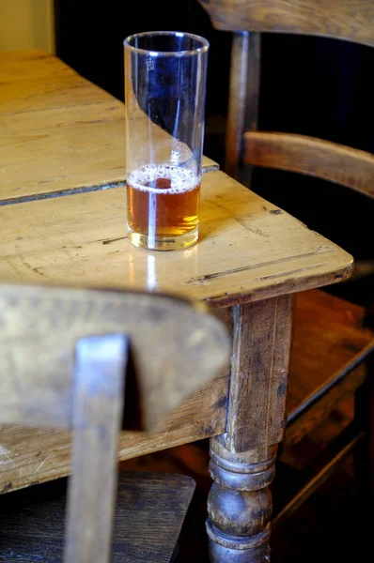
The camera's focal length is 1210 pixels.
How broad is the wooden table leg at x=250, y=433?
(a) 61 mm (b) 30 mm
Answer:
a
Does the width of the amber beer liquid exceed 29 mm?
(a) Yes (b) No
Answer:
a
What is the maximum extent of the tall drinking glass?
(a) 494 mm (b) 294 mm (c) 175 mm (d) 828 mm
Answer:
c
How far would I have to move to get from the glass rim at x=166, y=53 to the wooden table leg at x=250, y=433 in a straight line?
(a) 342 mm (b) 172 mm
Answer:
a
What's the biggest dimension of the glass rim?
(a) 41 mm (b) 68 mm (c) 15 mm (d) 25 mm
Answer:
b
